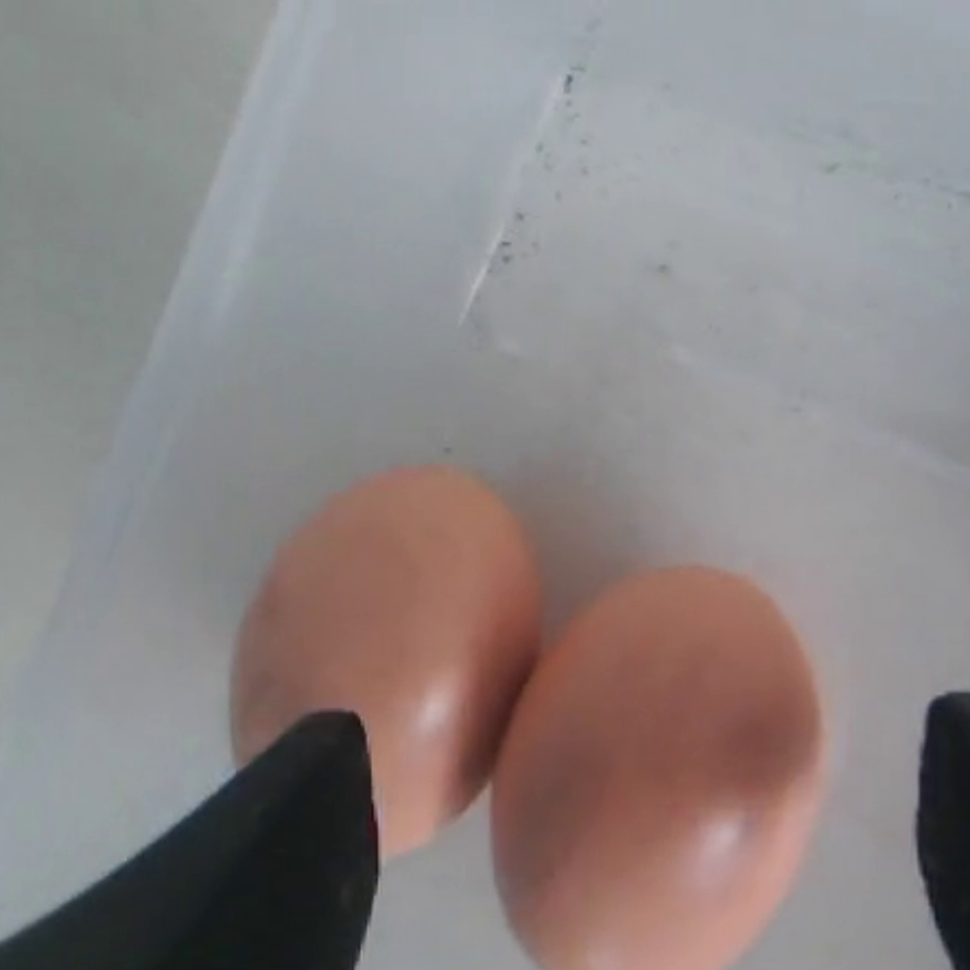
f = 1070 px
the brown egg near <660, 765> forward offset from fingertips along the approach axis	0.7 cm
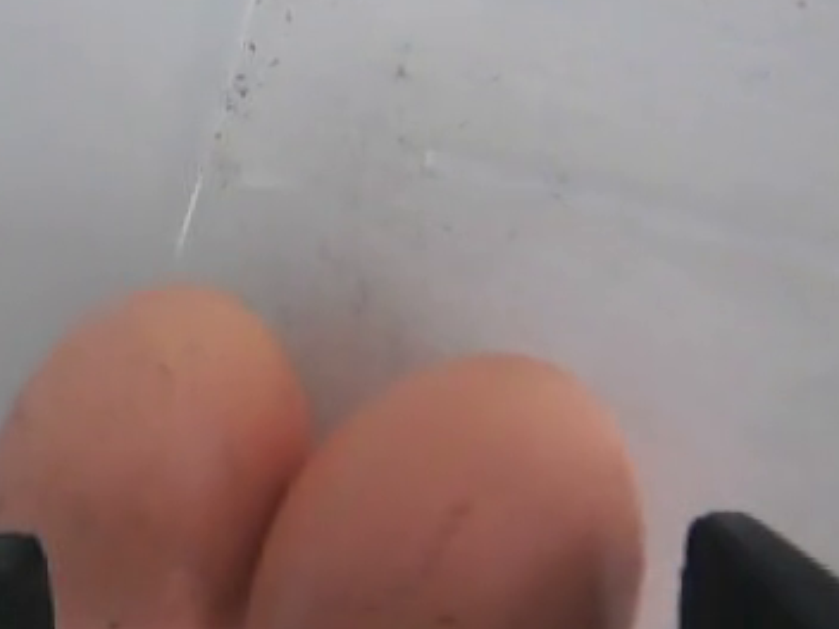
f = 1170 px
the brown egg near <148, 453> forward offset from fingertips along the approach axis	2.3 cm
